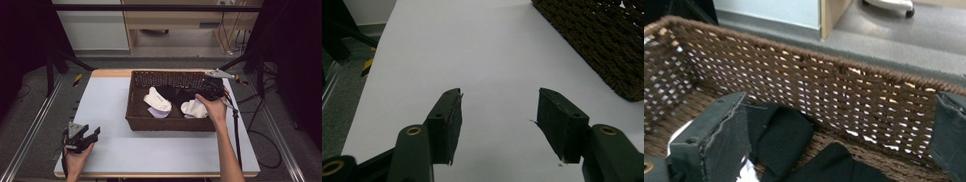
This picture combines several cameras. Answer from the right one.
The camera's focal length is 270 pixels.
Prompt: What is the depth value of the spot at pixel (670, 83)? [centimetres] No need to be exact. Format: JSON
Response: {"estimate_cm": 36}

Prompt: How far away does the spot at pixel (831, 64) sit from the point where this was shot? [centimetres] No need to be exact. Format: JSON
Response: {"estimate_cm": 27}

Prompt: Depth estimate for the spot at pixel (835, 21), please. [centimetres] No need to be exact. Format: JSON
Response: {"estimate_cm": 172}

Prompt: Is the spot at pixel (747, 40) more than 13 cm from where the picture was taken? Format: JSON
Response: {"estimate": true}

